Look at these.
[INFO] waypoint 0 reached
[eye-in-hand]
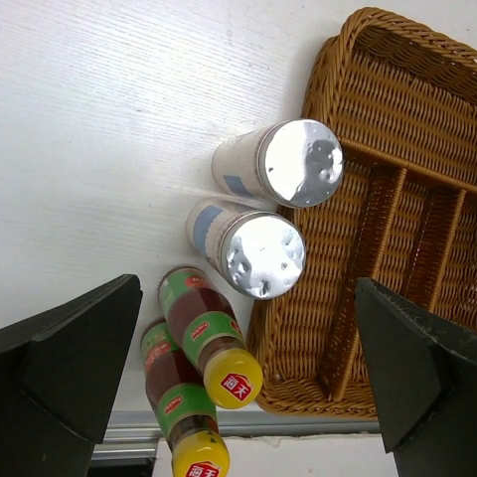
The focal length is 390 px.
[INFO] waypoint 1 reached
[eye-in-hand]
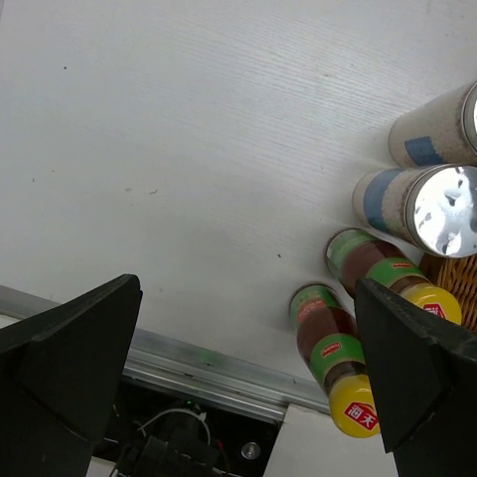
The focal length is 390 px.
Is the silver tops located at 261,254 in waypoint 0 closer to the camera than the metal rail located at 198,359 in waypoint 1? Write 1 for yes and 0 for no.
1

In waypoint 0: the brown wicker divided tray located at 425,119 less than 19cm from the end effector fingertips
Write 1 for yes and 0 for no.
0

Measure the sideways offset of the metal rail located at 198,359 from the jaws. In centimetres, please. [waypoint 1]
left: 5.9cm

